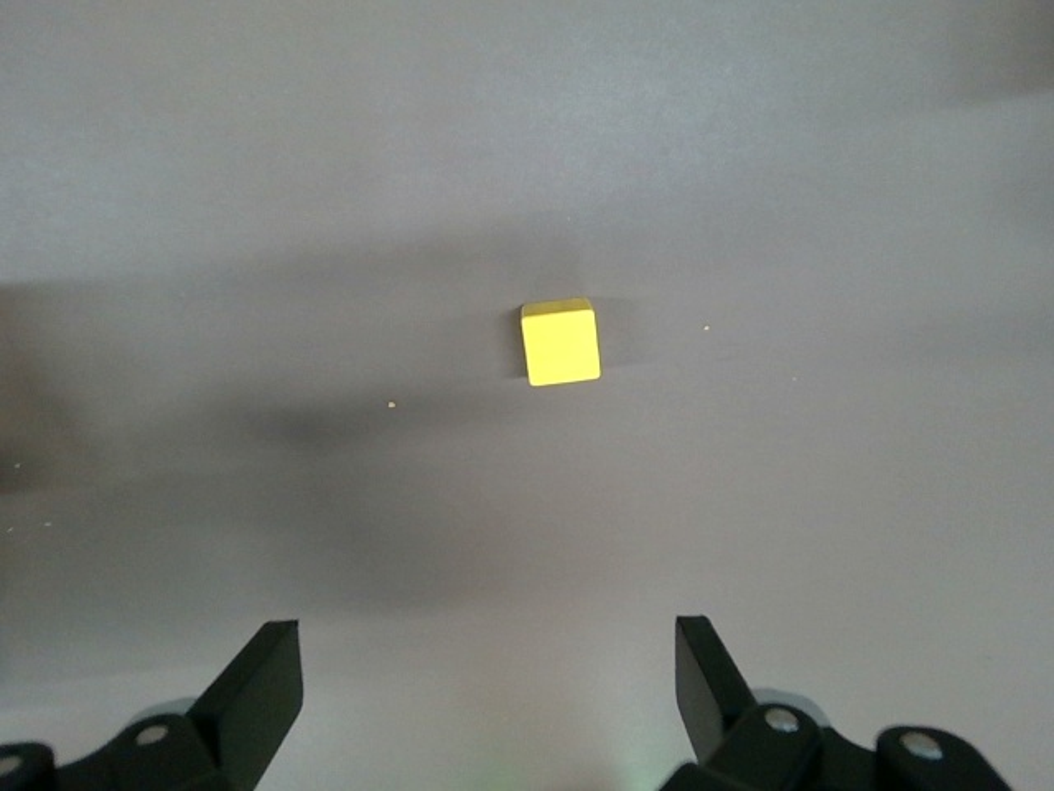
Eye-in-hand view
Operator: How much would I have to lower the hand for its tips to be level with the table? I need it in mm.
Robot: The tips are 329 mm up.
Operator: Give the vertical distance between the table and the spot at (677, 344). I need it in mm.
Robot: It's 0 mm up.
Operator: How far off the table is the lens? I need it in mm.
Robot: The camera is at 464 mm.
